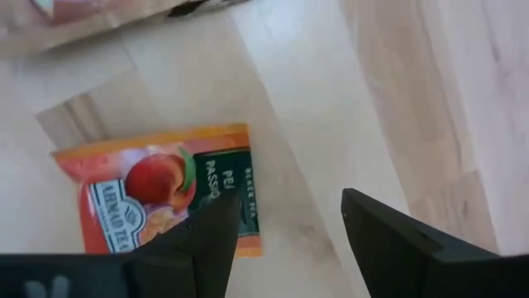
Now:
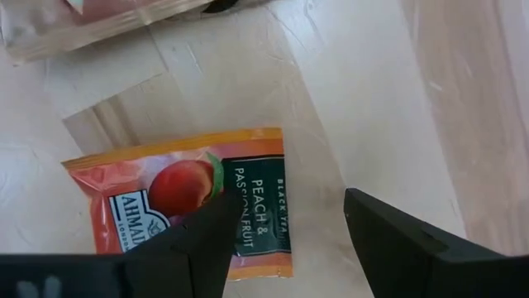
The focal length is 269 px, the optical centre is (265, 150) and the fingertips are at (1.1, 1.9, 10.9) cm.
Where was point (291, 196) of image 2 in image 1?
[257, 183]
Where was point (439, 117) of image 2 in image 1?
[381, 111]
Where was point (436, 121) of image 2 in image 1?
[379, 116]
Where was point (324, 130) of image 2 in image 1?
[281, 126]
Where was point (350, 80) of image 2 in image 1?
[302, 82]
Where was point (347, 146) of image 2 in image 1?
[303, 140]
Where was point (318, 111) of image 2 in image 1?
[276, 109]
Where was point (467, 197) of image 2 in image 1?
[408, 180]
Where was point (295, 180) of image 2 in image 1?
[260, 169]
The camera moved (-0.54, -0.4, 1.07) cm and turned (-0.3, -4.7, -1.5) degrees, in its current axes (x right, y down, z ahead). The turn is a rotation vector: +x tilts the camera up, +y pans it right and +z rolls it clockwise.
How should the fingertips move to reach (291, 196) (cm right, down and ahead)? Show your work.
Same point in image 1: (257, 183)
Lens distortion: small
Without the rotation = (257, 183) rotated by (0.3, 4.7, 1.5) degrees = (278, 182)
Disparity in y = 182 - 196 = -14 px
Pixels from centre = 182 - 150 = 32 px
Depth = (focal length * move down - pixels from centre * move ahead) / disparity = (269 * (-0.4) - 32 * 1.07) / (-14) = (-107.6 - 34.24) / (-14) = -141.84 / (-14) = 10.1 cm
Right of the camera = (x - centre x) * depth / focal length = (291 - 265) * 10.1 / 269 = 1.0 cm
Down from the camera = (y - centre y) * depth / focal length = (196 - 150) * 10.1 / 269 = 1.7 cm
Offset = (right, down, depth) - fingertips = (1.0, 1.7, 10.1) - (1.1, 1.9, 10.9) = (-0.1, -0.2, -0.8) cm
Between the fingers? yes
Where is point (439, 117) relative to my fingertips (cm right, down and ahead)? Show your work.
Same point in image 1: (381, 111)
Lens distortion: small
Without the rotation = (381, 111) rotated by (0.3, 4.7, 1.5) degrees = (409, 111)
Disparity in x = 409 - 439 = -30 px
Pixels from centre = 409 - 265 = 144 px
Depth = (focal length * move right - pixels from centre * move ahead) / disparity = (269 * (-0.54) - 144 * 1.07) / (-30) = (-145.26 - 154.08) / (-30) = -299.34 / (-30) = 10.0 cm
Right of the camera = (x - centre x) * depth / focal length = (439 - 265) * 10.0 / 269 = 6.5 cm
Down from the camera = (y - centre y) * depth / focal length = (117 - 150) * 10.0 / 269 = -1.2 cm
Offset = (right, down, depth) - fingertips = (6.5, -1.2, 10.0) - (1.1, 1.9, 10.9) = (5.4, -3.1, -0.9) cm
Between the fingers? no
